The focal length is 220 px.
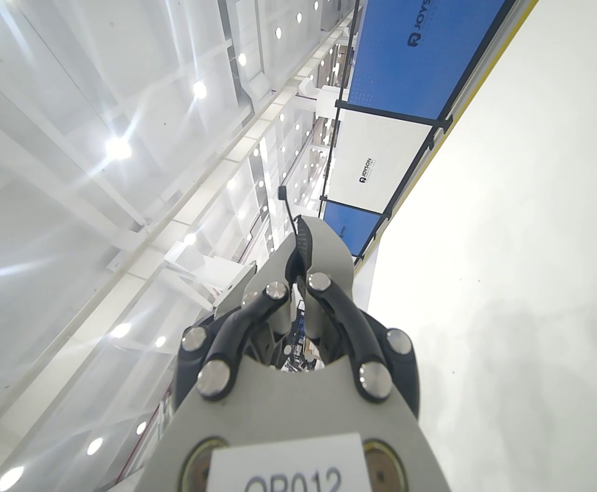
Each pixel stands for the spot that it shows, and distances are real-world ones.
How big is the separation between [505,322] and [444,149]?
1.088 feet

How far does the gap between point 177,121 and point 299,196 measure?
5.330m

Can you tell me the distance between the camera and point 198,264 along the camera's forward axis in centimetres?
629.9

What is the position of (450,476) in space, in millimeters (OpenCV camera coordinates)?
(121, 197, 170)

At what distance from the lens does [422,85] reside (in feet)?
6.233

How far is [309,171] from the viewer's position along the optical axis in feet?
32.349

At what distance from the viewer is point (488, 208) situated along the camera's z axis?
8.78 inches

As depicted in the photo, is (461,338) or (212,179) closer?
(461,338)

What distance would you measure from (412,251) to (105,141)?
23.126 ft

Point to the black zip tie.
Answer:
(289, 212)

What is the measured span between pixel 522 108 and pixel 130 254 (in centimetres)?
777.9

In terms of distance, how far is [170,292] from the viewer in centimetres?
670.4

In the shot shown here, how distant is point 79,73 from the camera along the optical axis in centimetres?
423.5

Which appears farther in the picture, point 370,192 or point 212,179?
point 212,179

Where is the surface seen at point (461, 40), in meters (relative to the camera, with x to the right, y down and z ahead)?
(1.238, -1.529, 1.625)

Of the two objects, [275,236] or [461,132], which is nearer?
[461,132]

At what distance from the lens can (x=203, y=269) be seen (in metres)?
6.254

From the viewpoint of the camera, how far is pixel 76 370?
4832mm
